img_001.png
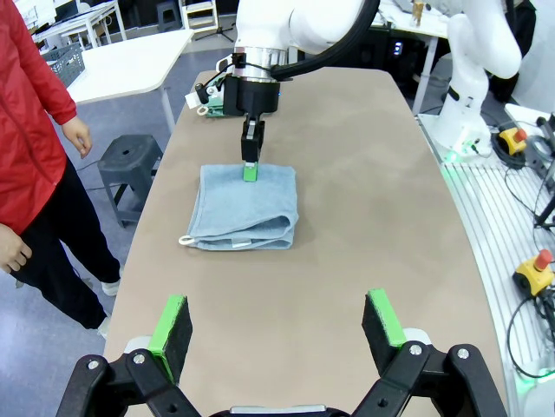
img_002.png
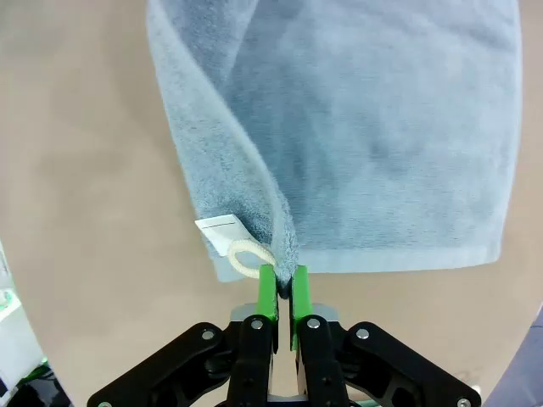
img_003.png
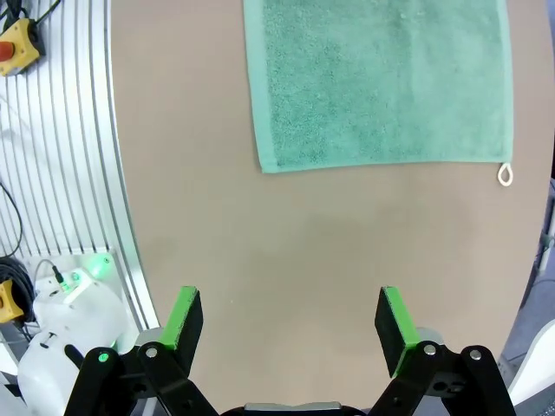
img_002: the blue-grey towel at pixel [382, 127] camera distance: 0.19 metres.
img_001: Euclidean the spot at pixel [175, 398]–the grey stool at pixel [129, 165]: 1.43 metres.
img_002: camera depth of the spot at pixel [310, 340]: 0.10 metres.
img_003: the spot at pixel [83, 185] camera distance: 0.47 metres.
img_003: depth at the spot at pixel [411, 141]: 0.33 metres.
